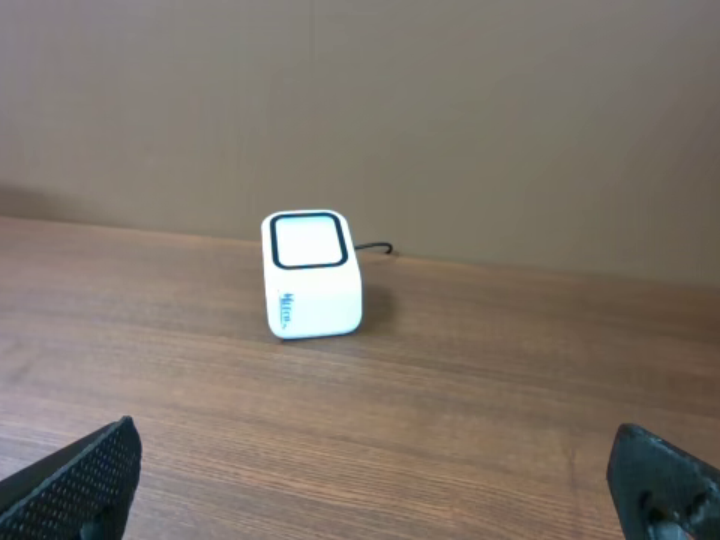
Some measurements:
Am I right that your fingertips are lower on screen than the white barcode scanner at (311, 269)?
yes
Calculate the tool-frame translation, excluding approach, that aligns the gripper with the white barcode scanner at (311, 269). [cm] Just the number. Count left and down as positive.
(6.3, 12.2)
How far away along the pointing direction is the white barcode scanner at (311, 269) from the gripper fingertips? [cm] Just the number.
35.0
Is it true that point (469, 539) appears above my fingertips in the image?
no
